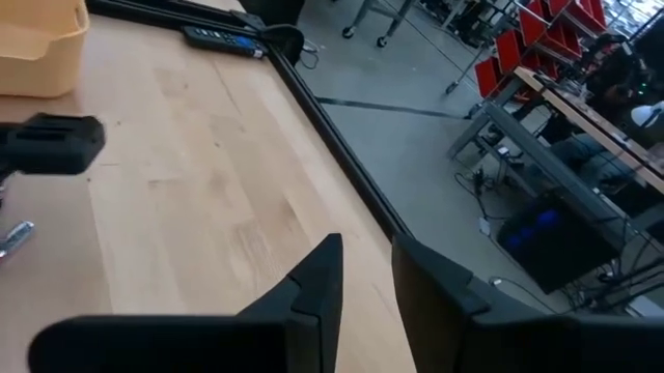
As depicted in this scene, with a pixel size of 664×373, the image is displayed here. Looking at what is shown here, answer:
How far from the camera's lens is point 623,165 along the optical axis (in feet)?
6.397

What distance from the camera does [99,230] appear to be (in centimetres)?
27.0

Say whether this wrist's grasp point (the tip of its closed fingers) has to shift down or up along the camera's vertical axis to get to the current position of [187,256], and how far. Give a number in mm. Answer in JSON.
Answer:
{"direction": "down", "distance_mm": 41}

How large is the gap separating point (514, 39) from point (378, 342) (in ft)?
12.975

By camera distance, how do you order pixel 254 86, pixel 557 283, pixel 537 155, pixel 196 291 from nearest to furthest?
pixel 196 291 < pixel 254 86 < pixel 557 283 < pixel 537 155

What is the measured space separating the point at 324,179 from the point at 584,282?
2.648 m

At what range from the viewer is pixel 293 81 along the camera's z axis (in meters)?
0.560

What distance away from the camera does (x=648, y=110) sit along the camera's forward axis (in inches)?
75.43

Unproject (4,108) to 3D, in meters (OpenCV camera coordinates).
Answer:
(-0.300, -0.074, 0.302)

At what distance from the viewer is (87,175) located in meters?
0.297

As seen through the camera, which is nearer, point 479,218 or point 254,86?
point 254,86

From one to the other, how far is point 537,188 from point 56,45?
284.3 cm

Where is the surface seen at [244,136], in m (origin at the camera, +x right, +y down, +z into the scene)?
(-0.115, -0.068, 0.433)

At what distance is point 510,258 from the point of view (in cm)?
219.5

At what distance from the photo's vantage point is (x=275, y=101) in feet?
1.711

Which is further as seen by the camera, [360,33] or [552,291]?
[360,33]

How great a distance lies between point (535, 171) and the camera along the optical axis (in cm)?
272.4

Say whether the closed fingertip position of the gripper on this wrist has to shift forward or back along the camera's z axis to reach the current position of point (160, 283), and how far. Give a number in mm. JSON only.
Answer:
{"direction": "forward", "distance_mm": 156}

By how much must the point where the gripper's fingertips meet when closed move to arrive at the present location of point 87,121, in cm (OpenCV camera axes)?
(-17.1, -6.2, 10.7)

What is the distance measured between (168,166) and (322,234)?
0.179 m

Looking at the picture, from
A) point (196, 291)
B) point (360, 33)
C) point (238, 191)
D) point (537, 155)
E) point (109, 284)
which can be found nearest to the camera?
point (109, 284)

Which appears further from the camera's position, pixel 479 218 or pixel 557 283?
pixel 479 218

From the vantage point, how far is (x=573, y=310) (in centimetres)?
209.4

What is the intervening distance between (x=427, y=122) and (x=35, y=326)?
3138 mm

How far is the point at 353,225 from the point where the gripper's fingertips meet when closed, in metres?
0.308

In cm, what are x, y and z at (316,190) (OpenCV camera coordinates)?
(-2.1, 0.2, 42.8)

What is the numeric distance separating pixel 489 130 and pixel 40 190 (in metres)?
3.178
